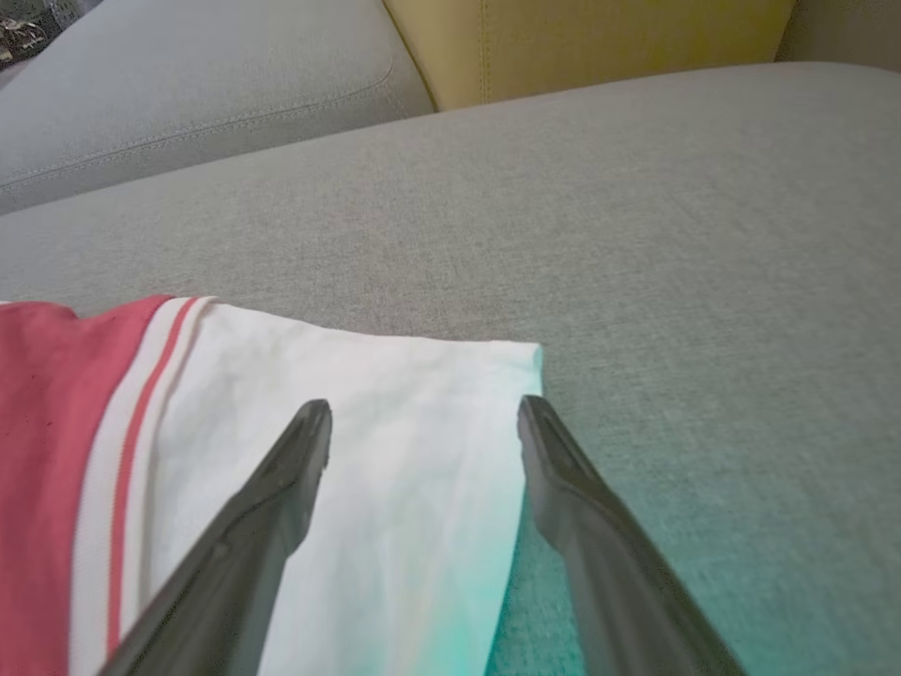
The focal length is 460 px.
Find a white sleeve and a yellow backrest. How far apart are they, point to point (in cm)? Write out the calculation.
White sleeve: pixel (380, 525), depth ~ 11.2 cm
Yellow backrest: pixel (587, 42), depth ~ 36.8 cm
Gap in the image plane ~ 34.0 cm
Depth gap = 36.8 - 11.2 = 25.6 cm
Straight-line distance = sqrt(gap in the image plane**2 + depth gap**2) = sqrt(34.0**2 + 25.6**2) = 42.6 cm
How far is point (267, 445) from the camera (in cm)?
12.9
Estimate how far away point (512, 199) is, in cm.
19.6
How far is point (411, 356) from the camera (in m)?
0.142
